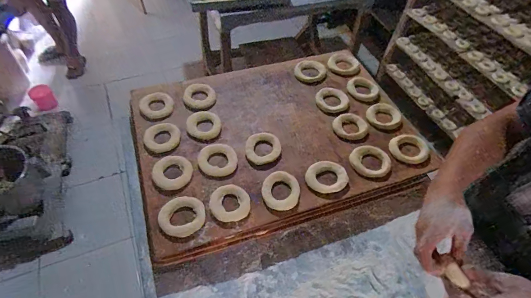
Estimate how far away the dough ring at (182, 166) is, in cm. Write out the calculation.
Endpoints: (151, 173), (192, 173)
True size ≈ 8.1 cm
Apparent size = 192 - 151 = 41 px
Focal length ≈ 320 px
Depth = focal length * true size / apparent size = 320 * 8.1 / 41 = 63.2 cm
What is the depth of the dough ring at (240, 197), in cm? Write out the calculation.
Endpoints: (208, 203), (250, 203)
True size ≈ 7.6 cm
Apparent size = 250 - 208 = 42 px
Depth = focal length * true size / apparent size = 320 * 7.6 / 42 = 57.9 cm
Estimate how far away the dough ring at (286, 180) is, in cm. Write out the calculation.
Endpoints: (280, 170), (280, 211)
True size ≈ 7.7 cm
Apparent size = 211 - 170 = 41 px
Depth = focal length * true size / apparent size = 320 * 7.7 / 41 = 60.1 cm
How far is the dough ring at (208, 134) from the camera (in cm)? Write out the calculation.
Endpoints: (186, 125), (221, 125)
True size ≈ 7.8 cm
Apparent size = 221 - 186 = 35 px
Depth = focal length * true size / apparent size = 320 * 7.8 / 35 = 71.3 cm
